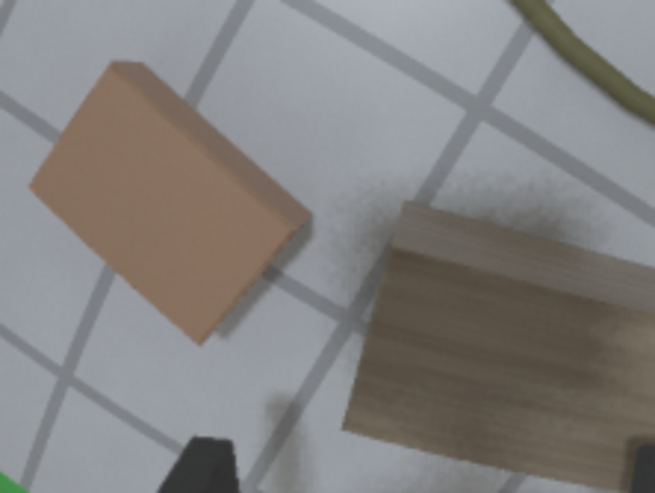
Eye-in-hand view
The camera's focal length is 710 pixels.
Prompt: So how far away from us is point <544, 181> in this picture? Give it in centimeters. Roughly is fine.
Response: about 15 centimeters

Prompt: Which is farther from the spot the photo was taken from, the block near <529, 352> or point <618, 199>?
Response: point <618, 199>

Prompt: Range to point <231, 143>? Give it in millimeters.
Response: about 160 millimeters

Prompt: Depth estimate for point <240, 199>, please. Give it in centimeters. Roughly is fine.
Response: about 14 centimeters

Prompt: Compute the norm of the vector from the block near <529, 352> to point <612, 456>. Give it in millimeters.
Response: about 27 millimeters

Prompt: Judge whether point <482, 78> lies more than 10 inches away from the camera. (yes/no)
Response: no

